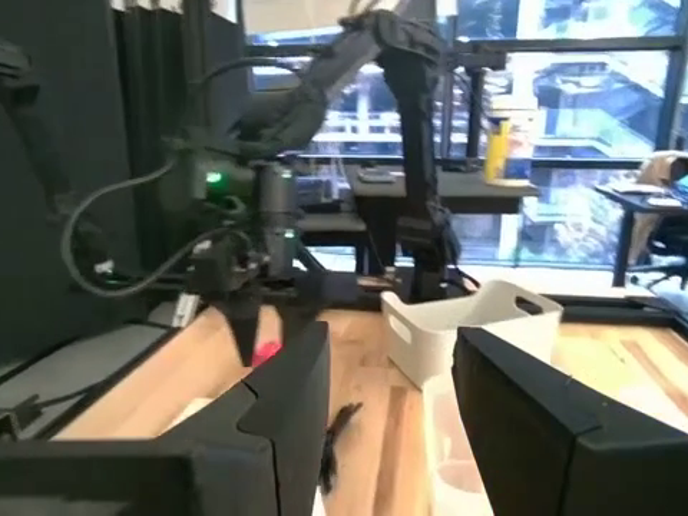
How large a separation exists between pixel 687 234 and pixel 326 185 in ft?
10.11

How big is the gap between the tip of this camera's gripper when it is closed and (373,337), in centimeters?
57.2

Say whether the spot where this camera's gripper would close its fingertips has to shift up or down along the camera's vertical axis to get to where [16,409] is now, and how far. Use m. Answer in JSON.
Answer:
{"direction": "down", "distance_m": 0.117}

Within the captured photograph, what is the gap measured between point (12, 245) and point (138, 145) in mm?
843

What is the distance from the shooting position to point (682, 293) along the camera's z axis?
10.747ft

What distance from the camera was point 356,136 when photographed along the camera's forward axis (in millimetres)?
3331

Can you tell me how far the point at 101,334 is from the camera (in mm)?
2665

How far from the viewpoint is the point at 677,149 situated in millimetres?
3378

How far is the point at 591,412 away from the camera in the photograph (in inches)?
2.48

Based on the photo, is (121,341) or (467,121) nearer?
(467,121)

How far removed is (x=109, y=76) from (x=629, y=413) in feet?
9.62

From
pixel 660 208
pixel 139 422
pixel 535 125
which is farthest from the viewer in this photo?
pixel 660 208

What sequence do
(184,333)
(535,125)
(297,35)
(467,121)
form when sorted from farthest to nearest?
1. (297,35)
2. (467,121)
3. (535,125)
4. (184,333)

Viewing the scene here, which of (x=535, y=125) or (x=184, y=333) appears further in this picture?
(x=535, y=125)

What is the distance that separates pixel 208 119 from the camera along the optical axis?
743mm

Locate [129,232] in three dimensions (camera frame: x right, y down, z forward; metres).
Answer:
(-1.253, -0.147, 2.747)

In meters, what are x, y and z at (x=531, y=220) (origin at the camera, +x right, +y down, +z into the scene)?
(1.424, -0.289, 3.514)

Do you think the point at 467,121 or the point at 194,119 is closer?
the point at 194,119

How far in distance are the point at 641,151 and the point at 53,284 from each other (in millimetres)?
3943

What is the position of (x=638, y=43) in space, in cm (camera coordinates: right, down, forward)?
(209.9, -152.9, 326.0)

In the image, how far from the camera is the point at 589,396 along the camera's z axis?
0.224 ft

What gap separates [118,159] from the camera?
2.60 m

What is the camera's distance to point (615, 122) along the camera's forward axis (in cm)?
339.1

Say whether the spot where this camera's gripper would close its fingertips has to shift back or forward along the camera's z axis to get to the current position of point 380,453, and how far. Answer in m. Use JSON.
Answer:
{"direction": "forward", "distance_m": 0.322}

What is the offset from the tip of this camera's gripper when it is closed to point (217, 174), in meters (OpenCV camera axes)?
(-0.115, -0.087, 0.272)

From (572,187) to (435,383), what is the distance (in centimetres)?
346.6

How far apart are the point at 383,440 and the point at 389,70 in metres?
0.46
